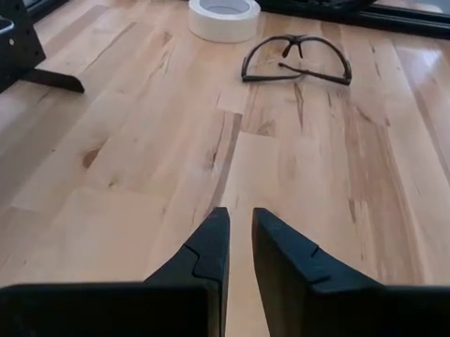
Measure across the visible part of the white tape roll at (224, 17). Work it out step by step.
True span ~ 10.7 cm
Edges: (189, 21), (257, 21)
Span in pixels = 257 - 189 = 68 px
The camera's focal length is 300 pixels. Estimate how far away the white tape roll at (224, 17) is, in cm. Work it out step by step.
Distance = focal length * true span / span in pixels = 300 * 10.7 / 68 = 47.2 cm
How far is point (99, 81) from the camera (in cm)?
38.5
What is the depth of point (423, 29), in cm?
54.9
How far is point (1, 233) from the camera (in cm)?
23.8
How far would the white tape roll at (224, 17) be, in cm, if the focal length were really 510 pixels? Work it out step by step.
Distance = focal length * true span / span in pixels = 510 * 10.7 / 68 = 80.2 cm
